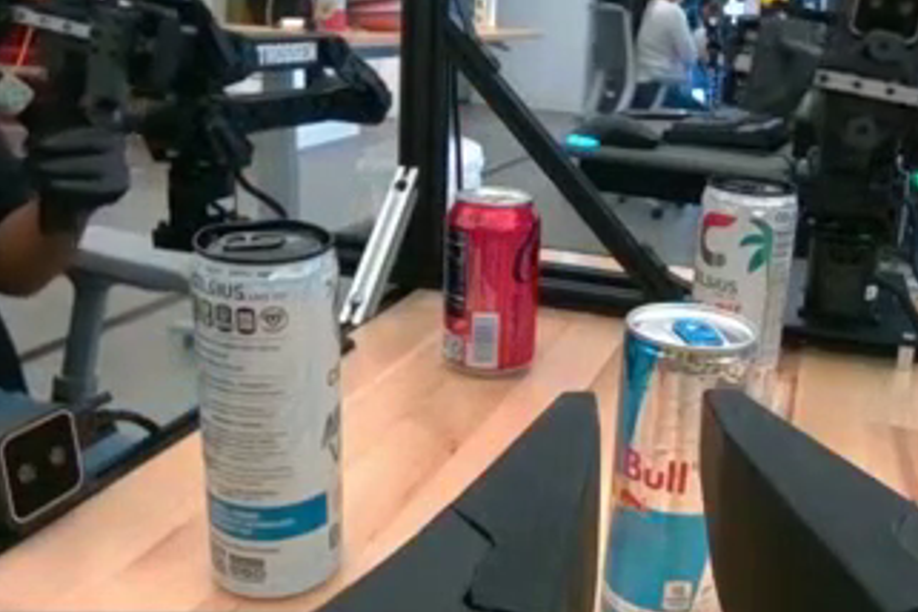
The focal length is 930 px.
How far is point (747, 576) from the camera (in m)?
0.085
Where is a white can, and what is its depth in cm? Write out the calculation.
Location: (739, 264)
Opposite edges: (692, 284), (786, 294)
Apparent span = √((786 - 692)² + (294 - 284)²) = 95 px
Real span ≈ 5.5 cm
Distance = focal length · real span / apparent span = 930 · 5.5 / 95 = 53.8 cm
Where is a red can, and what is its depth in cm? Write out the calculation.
Location: (493, 250)
Opposite edges: (489, 373), (495, 190)
Apparent span = √((495 - 489)² + (373 - 190)²) = 183 px
Real span ≈ 12.3 cm
Distance = focal length · real span / apparent span = 930 · 12.3 / 183 = 62.5 cm
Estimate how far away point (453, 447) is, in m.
0.531
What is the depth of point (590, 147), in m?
1.202
